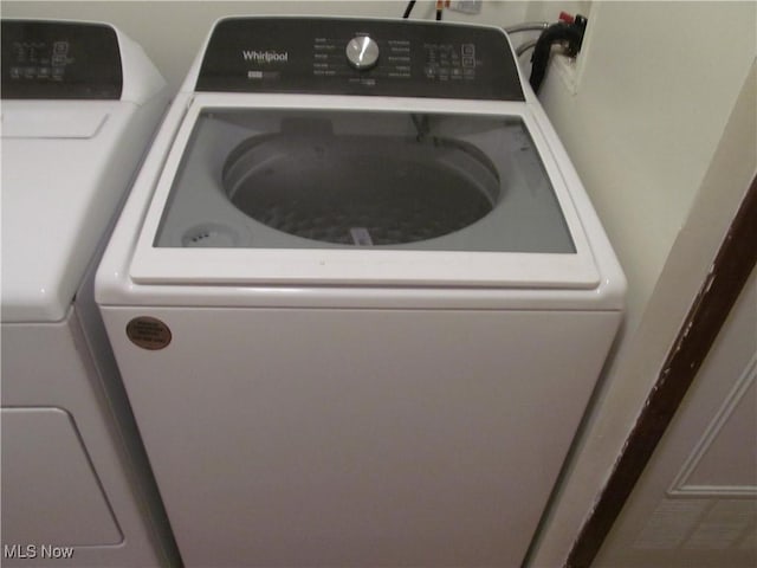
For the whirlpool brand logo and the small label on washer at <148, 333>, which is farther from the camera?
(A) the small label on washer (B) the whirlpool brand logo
B
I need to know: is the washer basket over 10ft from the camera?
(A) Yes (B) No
B
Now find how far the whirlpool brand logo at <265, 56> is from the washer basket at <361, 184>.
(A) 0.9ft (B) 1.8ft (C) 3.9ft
A
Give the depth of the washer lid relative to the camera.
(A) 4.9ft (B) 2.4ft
A
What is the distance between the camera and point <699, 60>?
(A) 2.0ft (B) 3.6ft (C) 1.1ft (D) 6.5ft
B
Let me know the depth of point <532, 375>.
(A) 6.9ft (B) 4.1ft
B
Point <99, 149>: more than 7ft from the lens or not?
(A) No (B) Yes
A
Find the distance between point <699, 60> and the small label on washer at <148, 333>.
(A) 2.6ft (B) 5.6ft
A
